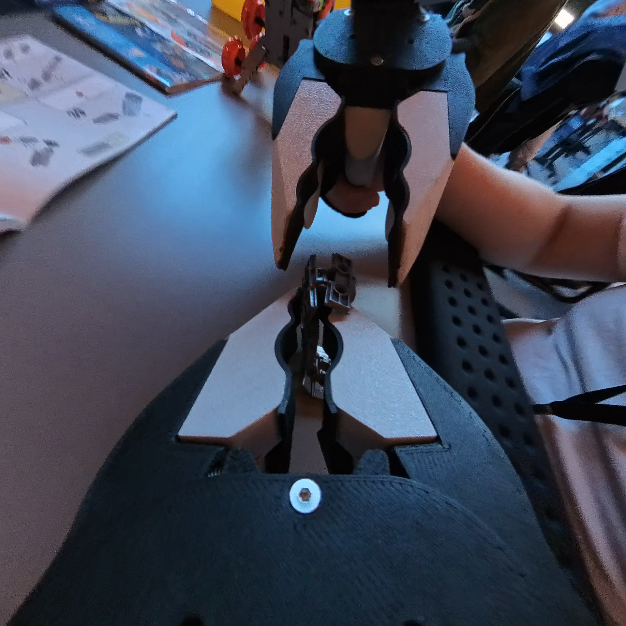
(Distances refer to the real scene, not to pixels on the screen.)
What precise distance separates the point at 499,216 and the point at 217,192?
277 millimetres

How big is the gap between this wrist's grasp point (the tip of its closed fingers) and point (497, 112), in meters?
1.33

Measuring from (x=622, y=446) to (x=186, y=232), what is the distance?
1.183 ft

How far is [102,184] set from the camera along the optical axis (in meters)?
0.18

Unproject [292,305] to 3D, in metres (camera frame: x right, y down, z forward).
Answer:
(-0.009, -0.004, 0.117)

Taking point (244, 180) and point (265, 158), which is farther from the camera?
point (265, 158)

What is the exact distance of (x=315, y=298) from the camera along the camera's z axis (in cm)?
11.2

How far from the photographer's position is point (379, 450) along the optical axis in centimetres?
6.2

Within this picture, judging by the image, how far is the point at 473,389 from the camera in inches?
7.72

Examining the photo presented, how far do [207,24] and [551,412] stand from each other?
0.65 meters

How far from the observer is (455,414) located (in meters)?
0.07

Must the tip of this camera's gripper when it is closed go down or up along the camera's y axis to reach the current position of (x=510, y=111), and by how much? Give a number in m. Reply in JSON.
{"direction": "up", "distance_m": 0.740}

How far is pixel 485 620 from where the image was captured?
37mm

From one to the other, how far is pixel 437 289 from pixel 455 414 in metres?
0.20

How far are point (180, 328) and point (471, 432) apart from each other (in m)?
0.15

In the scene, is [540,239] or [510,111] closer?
[540,239]

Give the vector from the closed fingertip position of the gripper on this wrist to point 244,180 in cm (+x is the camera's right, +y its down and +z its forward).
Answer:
(-6.4, -11.1, 9.5)

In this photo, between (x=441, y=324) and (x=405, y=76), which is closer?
(x=405, y=76)

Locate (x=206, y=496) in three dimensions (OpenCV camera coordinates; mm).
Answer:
(-20, 35, 50)

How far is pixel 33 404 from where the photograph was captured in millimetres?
116

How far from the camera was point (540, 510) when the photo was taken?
16.4 cm

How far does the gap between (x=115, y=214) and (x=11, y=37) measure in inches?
8.16

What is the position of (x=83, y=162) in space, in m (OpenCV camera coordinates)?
(-0.158, -0.104, 0.180)

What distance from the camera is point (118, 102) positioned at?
0.23 m

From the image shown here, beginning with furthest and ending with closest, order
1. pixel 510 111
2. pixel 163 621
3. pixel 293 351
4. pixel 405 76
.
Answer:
pixel 510 111, pixel 405 76, pixel 293 351, pixel 163 621

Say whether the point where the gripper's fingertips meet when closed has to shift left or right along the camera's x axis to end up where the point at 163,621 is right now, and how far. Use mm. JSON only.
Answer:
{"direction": "left", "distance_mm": 21}

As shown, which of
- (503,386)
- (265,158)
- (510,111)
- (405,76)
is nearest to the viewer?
(405,76)
